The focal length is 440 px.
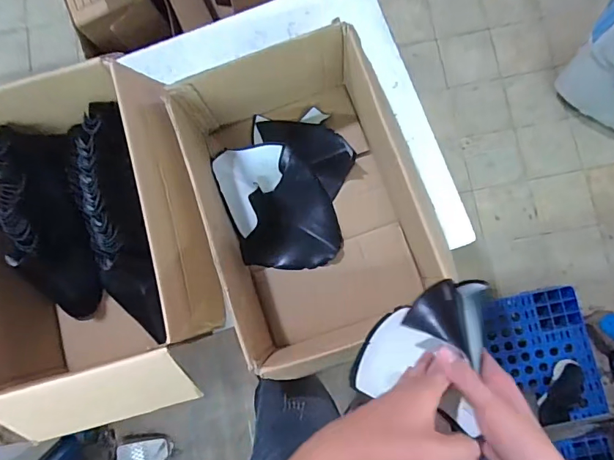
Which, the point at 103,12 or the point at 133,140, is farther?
the point at 103,12

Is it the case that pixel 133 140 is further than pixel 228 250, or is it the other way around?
pixel 228 250

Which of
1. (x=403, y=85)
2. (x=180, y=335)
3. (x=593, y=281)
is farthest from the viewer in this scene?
(x=593, y=281)

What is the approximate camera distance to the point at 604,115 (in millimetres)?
1482

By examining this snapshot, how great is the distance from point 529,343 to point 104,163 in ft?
4.437

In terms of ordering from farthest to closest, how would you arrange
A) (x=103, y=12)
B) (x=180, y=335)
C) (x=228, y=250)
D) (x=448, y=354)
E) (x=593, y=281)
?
(x=593, y=281) > (x=103, y=12) > (x=228, y=250) > (x=180, y=335) > (x=448, y=354)

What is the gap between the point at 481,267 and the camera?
63.03 inches

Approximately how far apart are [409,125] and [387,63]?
0.136 meters

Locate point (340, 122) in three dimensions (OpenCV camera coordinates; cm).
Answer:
(6.4, -20.5, 83.6)

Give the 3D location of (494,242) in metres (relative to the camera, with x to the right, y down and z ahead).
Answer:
(0.679, 0.046, 1.581)

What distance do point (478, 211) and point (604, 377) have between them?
2.217 feet

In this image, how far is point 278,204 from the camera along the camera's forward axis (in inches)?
31.90

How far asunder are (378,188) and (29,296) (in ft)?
2.196

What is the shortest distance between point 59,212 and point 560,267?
154.5 centimetres

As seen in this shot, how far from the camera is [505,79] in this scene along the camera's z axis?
1595 millimetres

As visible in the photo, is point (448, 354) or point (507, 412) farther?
point (448, 354)

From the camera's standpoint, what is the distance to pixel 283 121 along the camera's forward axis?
0.861 meters

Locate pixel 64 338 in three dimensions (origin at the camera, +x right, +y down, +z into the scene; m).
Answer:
(-0.471, 0.211, 0.848)

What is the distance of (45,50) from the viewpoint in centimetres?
187.3

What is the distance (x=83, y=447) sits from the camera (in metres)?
1.510

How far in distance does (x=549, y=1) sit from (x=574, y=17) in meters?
0.111

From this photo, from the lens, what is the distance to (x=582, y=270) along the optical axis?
1526mm

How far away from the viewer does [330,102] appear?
86.0 centimetres
